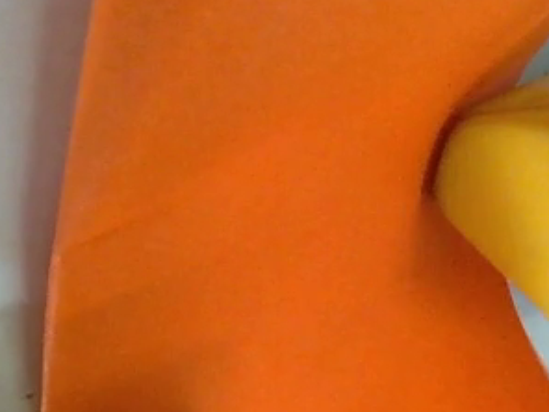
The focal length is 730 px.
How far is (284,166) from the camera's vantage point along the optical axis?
8.9 cm

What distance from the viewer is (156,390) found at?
0.085m

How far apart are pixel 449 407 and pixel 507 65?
0.062m

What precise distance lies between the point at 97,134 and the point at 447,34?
0.060 meters

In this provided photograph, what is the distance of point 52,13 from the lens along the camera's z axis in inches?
2.41

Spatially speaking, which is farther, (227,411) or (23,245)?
(227,411)

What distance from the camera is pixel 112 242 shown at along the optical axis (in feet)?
0.238

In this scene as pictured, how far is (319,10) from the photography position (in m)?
0.084

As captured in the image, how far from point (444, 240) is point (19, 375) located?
3.12 inches

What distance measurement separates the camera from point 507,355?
0.150 metres

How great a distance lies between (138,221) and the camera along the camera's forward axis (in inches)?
2.92

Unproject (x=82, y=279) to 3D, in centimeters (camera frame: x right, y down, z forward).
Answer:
(-1.9, 0.7, 7.1)

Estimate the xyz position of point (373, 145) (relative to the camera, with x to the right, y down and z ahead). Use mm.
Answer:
(13, -8, 103)

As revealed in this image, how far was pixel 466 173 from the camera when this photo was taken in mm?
113

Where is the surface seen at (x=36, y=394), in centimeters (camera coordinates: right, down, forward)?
(-2.4, 1.9, 7.2)

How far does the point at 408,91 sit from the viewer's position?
0.345 ft

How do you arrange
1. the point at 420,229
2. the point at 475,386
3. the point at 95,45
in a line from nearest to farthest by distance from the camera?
1. the point at 95,45
2. the point at 420,229
3. the point at 475,386

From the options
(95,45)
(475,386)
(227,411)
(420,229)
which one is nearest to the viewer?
(95,45)

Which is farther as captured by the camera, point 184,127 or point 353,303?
point 353,303

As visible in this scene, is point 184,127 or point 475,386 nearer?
point 184,127

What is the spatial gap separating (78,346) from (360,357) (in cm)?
5.6
